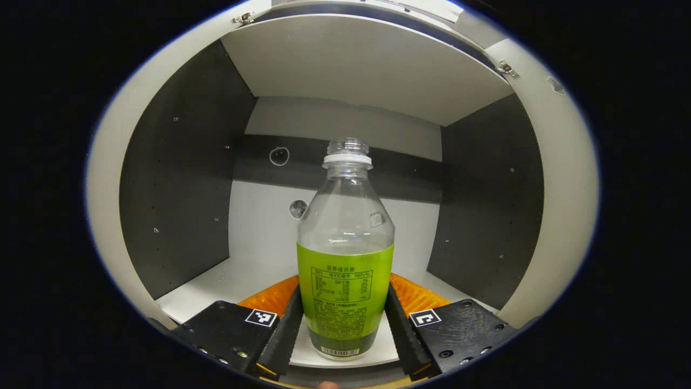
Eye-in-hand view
Which lies at the greater depth: point 432,173 or point 233,117?
I'd go with point 432,173.

what is distance of point 207,220 to the camera
About 21.3 centimeters from the camera.

Check if point 255,309 is closer to camera than point 418,218.
Yes

How far from the camera would you say point 327,309 is?
That's 8.3 centimeters.

I'd like the distance from the camera to point 455,235.
Looks like 29.9 centimeters.

